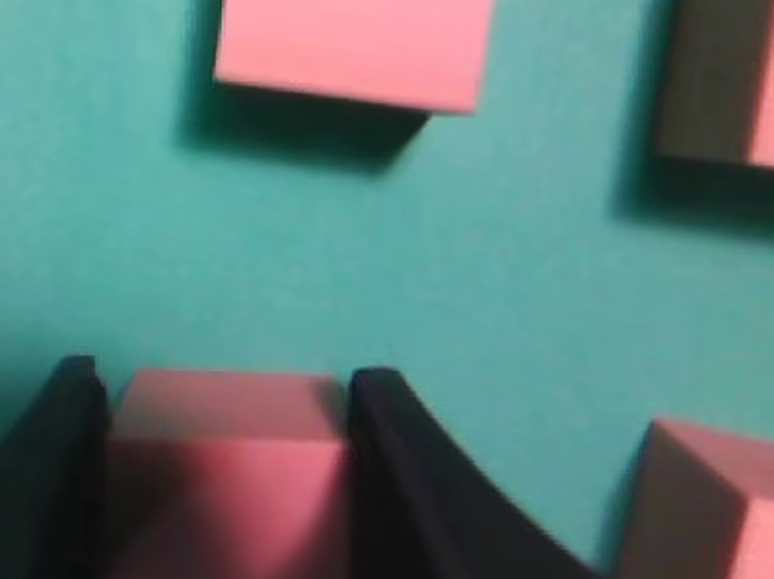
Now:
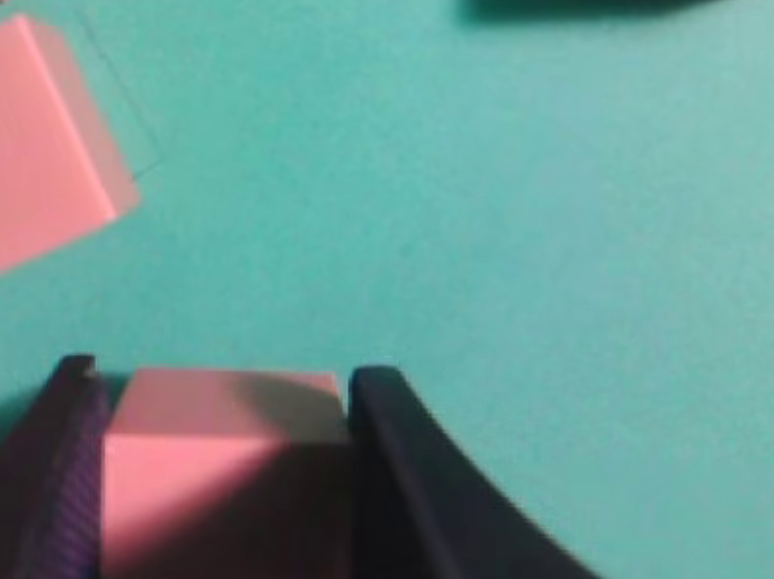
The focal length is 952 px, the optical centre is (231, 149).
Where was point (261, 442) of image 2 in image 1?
moved
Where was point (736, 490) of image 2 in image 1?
out of view
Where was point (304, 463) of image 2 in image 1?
moved
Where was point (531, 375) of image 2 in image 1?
out of view
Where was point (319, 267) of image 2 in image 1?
out of view
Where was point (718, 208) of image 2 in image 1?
out of view
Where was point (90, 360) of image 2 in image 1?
on the gripper
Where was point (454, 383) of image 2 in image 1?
out of view
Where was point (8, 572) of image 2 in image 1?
on the gripper
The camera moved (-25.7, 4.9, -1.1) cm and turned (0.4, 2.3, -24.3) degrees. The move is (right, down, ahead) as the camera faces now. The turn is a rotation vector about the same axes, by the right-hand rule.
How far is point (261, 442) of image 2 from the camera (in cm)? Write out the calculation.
In image 1: it moved, so can't triangulate
Depth ~ 10.8 cm
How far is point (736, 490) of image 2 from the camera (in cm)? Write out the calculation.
In image 1: out of view, so can't triangulate
Depth ~ 15.8 cm
